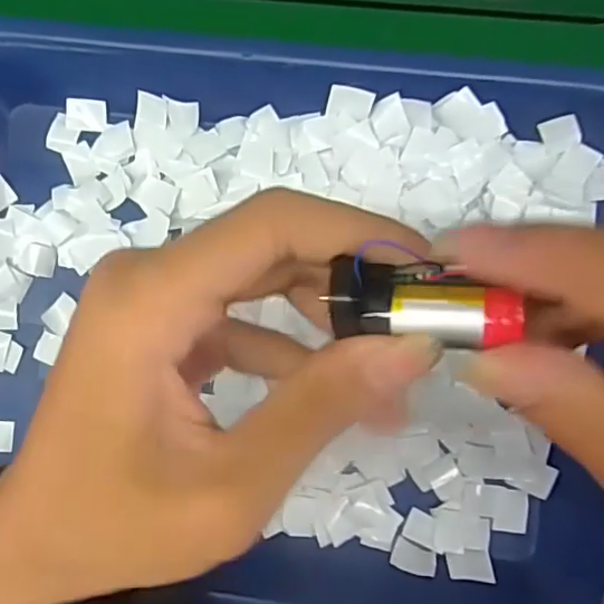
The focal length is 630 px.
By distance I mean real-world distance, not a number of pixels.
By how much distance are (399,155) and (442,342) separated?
0.526 ft

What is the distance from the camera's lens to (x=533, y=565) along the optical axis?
29.6 cm

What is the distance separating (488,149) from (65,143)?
0.666 feet

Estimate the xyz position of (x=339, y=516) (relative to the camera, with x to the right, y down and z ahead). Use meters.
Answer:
(0.017, 0.101, 0.299)

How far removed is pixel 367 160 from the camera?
0.290 metres

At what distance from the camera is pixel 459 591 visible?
0.947 feet

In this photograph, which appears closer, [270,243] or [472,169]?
[270,243]

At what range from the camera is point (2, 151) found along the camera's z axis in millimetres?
301

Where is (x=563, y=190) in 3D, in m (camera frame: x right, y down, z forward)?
(0.118, -0.051, 0.297)

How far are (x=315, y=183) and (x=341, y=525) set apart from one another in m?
0.161

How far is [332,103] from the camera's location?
287mm

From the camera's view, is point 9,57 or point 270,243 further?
point 9,57

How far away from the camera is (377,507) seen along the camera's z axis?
0.984 feet

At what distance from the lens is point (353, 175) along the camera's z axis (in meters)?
0.292

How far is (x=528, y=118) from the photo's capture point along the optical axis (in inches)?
11.53

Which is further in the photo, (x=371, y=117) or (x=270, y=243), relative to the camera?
(x=371, y=117)

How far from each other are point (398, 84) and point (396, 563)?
21.7 cm

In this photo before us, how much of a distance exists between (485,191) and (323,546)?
0.182 metres

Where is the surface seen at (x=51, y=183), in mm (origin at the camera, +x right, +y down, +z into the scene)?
(-127, -60, 307)

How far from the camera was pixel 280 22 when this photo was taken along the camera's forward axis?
33.9 centimetres

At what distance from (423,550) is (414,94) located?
21.0 centimetres
